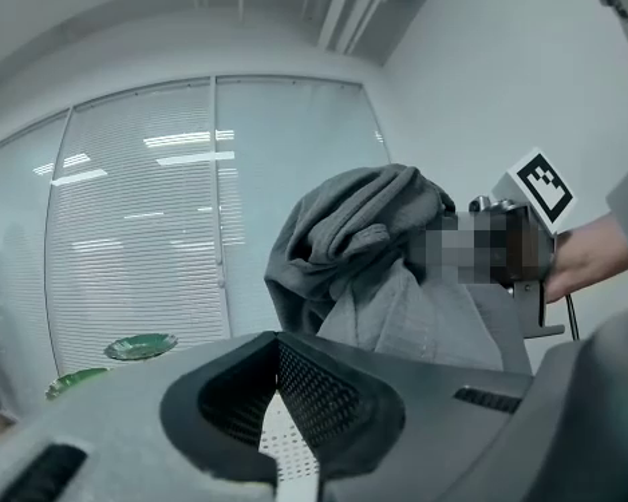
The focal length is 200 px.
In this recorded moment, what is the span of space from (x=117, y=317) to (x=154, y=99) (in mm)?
1316

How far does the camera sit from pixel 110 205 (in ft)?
2.333

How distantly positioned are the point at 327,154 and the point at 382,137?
18.17 inches

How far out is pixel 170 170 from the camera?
0.833 meters

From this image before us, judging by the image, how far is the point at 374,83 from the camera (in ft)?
4.286

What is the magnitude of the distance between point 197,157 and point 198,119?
0.855 ft

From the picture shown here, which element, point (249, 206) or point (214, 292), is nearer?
point (214, 292)

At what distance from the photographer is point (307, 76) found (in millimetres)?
1123

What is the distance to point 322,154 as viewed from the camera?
1109mm

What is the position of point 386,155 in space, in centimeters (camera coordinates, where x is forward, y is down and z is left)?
(125.6, -61.7, -49.6)

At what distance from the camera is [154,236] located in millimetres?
793

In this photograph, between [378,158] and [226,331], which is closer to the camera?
[226,331]

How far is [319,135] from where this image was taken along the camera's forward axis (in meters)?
1.118

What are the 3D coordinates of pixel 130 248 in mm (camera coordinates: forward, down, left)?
(746, 3, 894)

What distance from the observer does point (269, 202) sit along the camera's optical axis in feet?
3.253

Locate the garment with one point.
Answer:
(362, 240)

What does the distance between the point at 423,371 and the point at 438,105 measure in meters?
1.551

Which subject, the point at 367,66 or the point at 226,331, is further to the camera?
the point at 367,66
